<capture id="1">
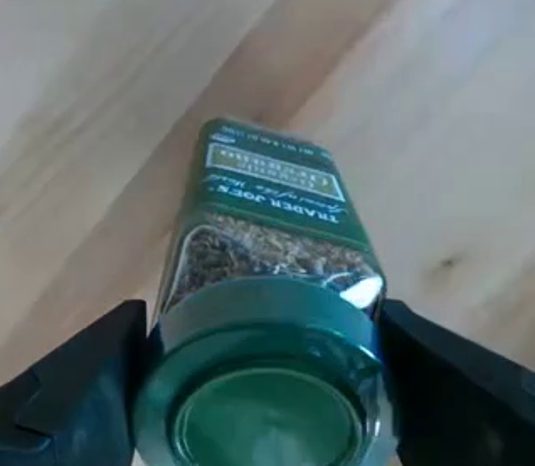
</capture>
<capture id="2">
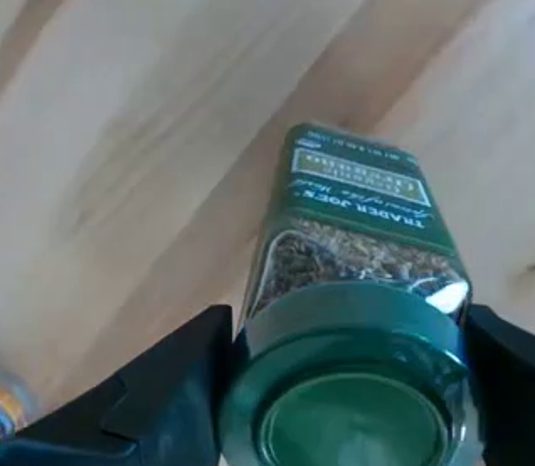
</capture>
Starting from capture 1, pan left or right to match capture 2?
Left.
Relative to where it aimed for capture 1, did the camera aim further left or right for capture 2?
Left.
